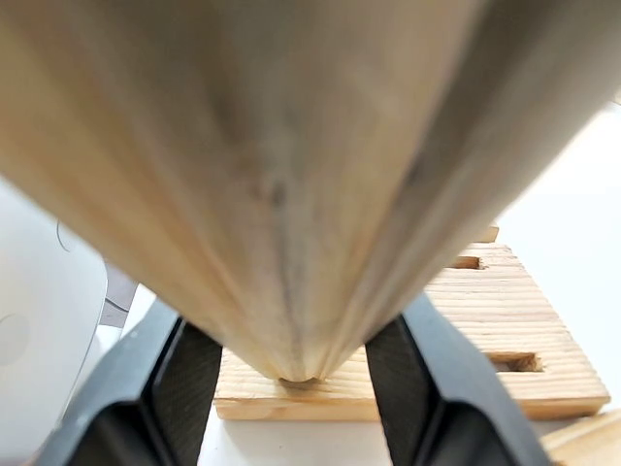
What is the direct line distance between pixel (150, 247) and pixel (33, 303)?
A. 55 mm B. 86 mm C. 133 mm D. 206 mm
C
hey which is further back, pixel (16, 418) or pixel (150, 247)
A. pixel (150, 247) B. pixel (16, 418)
B
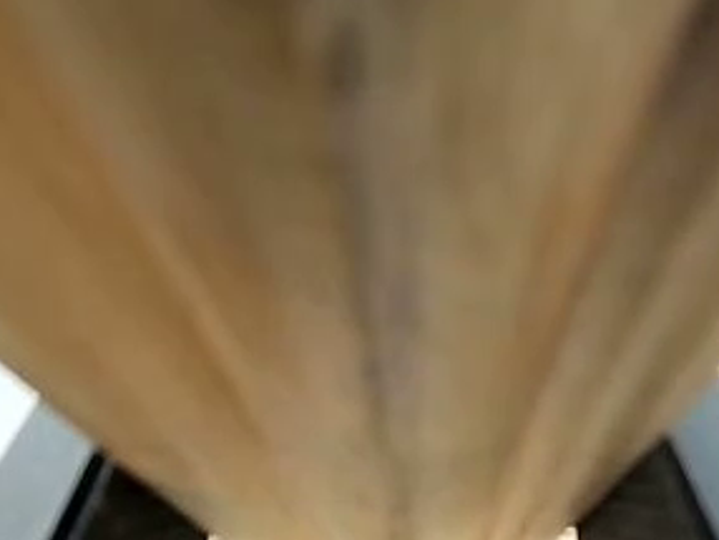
What is the direct line distance between pixel (634, 192) and pixel (383, 232)?
16 mm
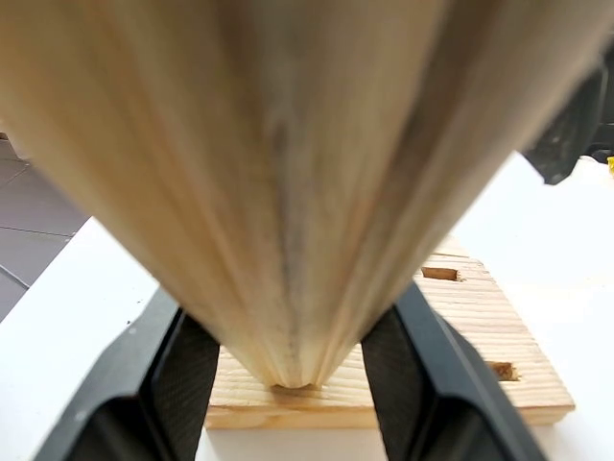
What is the direct line distance between pixel (372, 230) and pixel (26, 421)?
A. 43 mm B. 446 mm C. 204 mm D. 93 mm
C
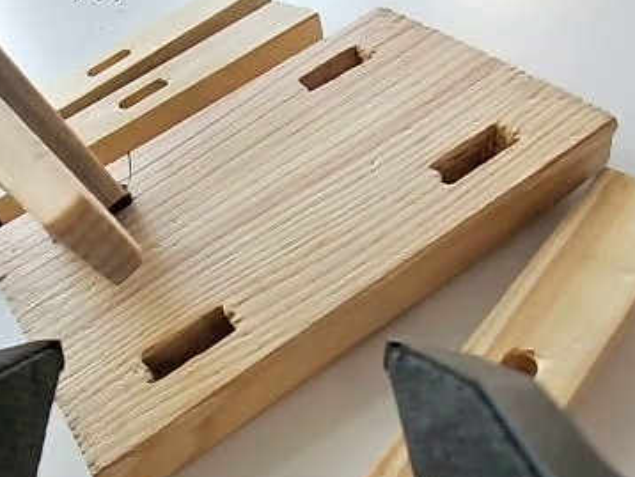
What is the direct line distance between pixel (6, 151) and pixel (195, 103)?
A. 138 mm B. 210 mm
A
